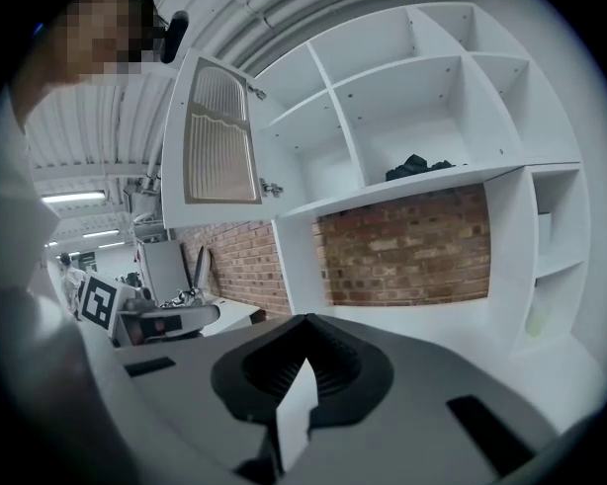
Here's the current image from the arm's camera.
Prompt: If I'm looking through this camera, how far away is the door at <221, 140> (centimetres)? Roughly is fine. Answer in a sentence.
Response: The distance from the camera to the door at <221, 140> is 34 centimetres.

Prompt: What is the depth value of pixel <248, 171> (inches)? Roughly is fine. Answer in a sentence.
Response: In this image, the depth of pixel <248, 171> is roughly 16 inches.

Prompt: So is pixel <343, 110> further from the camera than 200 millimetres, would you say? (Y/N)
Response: Y

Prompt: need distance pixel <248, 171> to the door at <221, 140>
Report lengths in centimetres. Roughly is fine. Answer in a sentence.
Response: The straight-line distance between pixel <248, 171> and the door at <221, 140> is 12 centimetres.

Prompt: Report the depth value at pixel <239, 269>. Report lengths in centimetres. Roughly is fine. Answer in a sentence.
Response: Measured from the camera, pixel <239, 269> is 115 centimetres away.

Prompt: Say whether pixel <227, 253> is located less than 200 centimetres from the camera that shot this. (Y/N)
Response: Y

